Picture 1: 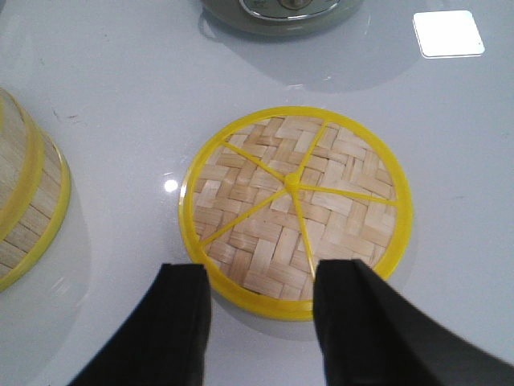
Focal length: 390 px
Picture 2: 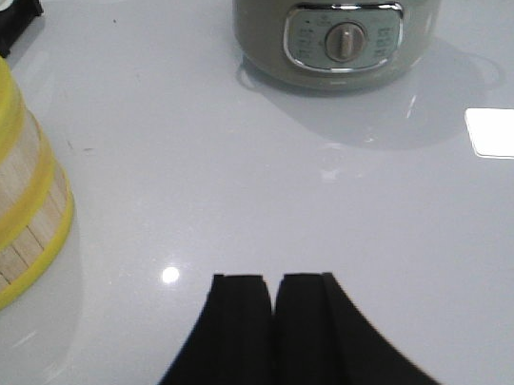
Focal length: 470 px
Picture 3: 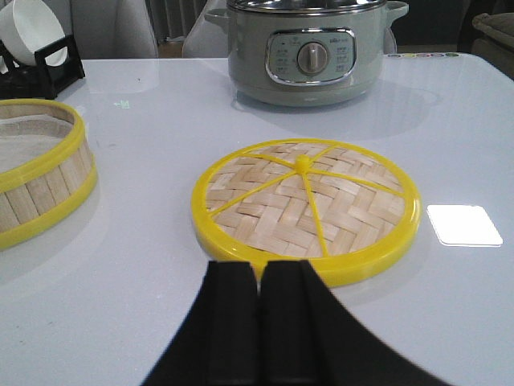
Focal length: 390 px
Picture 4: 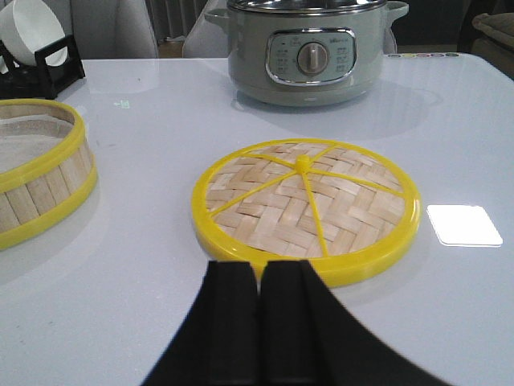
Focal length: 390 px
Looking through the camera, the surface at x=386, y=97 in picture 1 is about 18.0 in away.
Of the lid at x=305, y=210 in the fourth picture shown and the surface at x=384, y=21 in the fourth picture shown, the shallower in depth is the lid at x=305, y=210 in the fourth picture shown.
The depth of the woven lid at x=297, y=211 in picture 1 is 13.9 in.
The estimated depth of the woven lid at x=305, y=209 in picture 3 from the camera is 13.5 in.
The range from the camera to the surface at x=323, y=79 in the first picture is 18.7 in.
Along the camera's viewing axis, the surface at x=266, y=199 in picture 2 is 17.8 in out.
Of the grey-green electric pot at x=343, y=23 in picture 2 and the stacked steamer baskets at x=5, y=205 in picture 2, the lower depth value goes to the stacked steamer baskets.
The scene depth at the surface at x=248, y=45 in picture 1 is 20.1 in.
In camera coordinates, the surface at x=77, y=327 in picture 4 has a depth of 11.4 in.
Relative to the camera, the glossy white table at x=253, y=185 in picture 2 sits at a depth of 18.3 in.
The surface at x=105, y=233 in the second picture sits 17.0 in from the camera.
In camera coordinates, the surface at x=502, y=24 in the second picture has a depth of 25.6 in.
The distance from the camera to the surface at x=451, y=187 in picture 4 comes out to 16.5 in.
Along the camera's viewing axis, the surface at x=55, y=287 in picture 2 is 15.6 in out.
